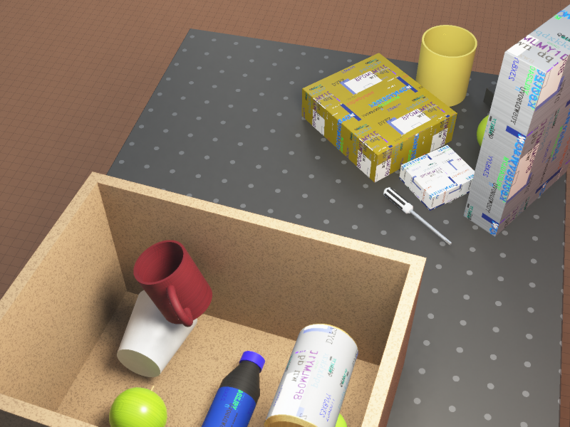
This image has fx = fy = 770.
Judging by eye, the screwdriver at column 409, row 209 is 114.8 centimetres from the camera.
From the viewpoint of this photo, the box at column 524, row 127 is 97.2 centimetres away.
Looking through the camera, the cup at column 150, row 339 is about 93.0 centimetres away.
The camera is separated from the spot at column 474, row 149 by 124.9 centimetres.
The cup at column 150, row 339 and the screwdriver at column 409, row 209 sit about 43.8 centimetres from each other.
Measured point to point, the spot at column 331, row 62 and the box at column 524, row 127 are 50.7 centimetres apart.
The spot at column 58, row 152 is at a depth of 213.7 centimetres.
From where the picture was taken, the spot at column 41, row 398 is about 90.2 centimetres away.
